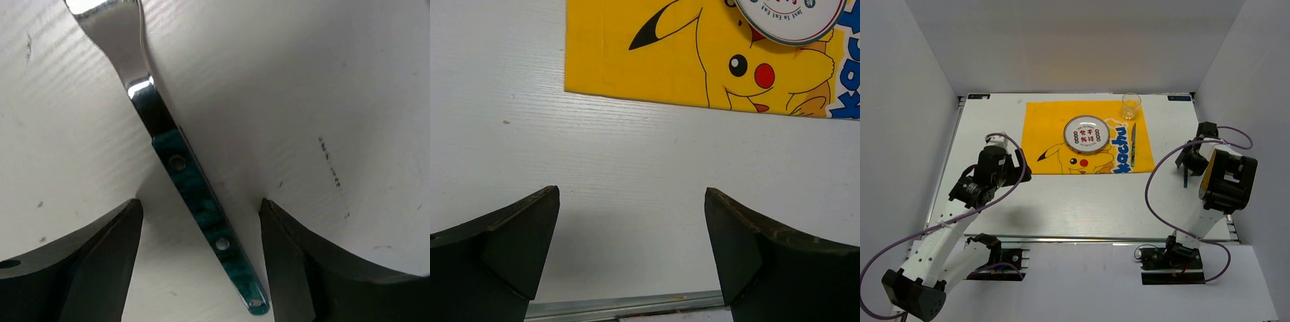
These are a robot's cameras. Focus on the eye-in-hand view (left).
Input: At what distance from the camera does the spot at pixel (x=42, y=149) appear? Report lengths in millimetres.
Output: 137 mm
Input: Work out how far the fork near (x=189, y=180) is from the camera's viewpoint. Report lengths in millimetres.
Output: 135 mm
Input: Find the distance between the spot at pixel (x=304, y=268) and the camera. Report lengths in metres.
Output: 0.078 m
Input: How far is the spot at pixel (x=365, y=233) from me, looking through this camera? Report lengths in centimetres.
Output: 15.6 cm
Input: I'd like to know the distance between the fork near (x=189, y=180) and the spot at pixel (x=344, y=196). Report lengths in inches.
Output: 2.8 in
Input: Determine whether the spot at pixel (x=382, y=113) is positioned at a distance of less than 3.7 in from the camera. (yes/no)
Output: No
